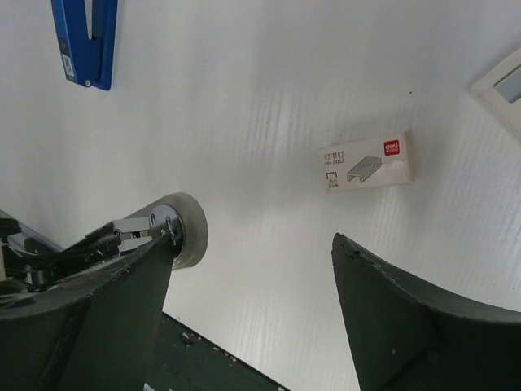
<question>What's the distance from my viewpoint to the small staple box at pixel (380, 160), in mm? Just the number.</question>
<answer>189</answer>
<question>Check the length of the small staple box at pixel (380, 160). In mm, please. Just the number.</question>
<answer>52</answer>
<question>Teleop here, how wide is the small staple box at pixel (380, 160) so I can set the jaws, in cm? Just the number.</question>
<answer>2.9</answer>
